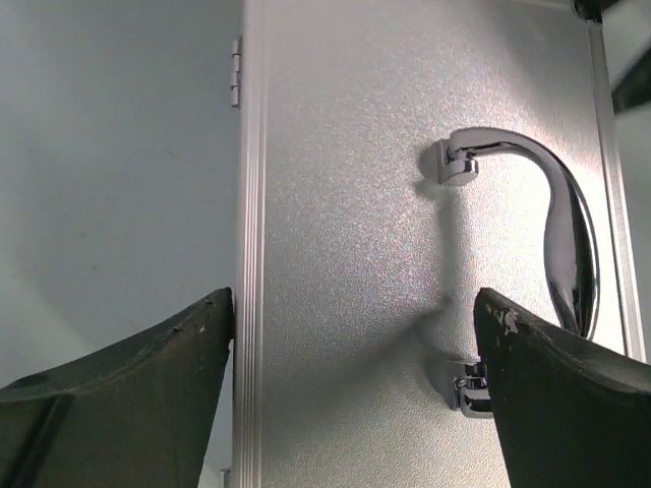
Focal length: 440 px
- curved chrome handle position in the image: x=569, y=239
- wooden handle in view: no
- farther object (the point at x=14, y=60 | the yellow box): not found
